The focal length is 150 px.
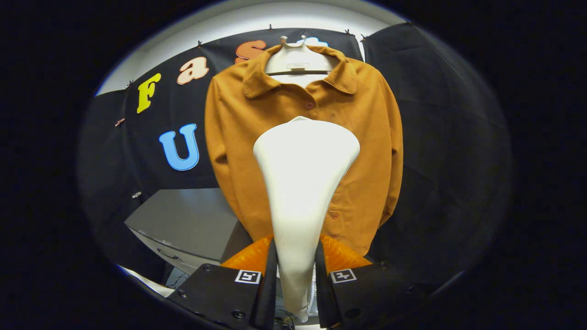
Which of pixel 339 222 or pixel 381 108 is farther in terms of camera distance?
pixel 339 222

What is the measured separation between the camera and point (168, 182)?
78.7 centimetres

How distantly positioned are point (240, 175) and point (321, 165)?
0.729 ft

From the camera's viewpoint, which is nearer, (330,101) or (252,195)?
(330,101)

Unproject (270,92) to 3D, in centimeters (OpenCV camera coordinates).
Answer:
(-4.7, -16.6, 23.7)

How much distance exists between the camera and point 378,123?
26.2 cm

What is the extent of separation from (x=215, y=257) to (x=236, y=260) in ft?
0.67

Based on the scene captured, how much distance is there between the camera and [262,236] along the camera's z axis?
339 mm

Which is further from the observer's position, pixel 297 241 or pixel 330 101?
pixel 330 101

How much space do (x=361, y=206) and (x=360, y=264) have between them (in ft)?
0.87

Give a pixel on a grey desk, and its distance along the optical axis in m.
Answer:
(192, 224), 0.302 m

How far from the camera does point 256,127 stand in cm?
26.5

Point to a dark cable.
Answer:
(167, 254)

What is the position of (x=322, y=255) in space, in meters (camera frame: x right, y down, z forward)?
(0.019, 0.072, 0.093)

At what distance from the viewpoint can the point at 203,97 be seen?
2.054 ft

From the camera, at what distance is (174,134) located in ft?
2.21

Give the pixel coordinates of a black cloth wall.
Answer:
(440, 138)

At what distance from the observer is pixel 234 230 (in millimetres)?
295

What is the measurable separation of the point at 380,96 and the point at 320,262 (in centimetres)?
34.1

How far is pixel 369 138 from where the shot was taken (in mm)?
272
